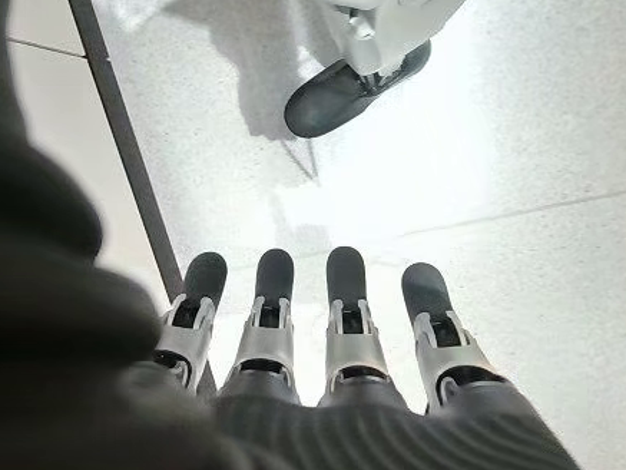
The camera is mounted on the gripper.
**The point at 388,301 and the point at 36,86: which one is nearer to the camera? Tell me briefly.**
The point at 36,86, it seems.

**camera to the point at 277,79 distance pls
Tell me briefly.**
Depth: 0.532 m.

**Depth of the point at 334,185 from the viewer? Tell me briefly.**
Maybe 0.559 m.

**What depth would a depth sensor at the camera report for the point at 192,151? Answer in a sentence.**
I'd say 0.545 m.

**camera to the point at 403,198 distance pls
Tell me briefly.**
Around 0.563 m.

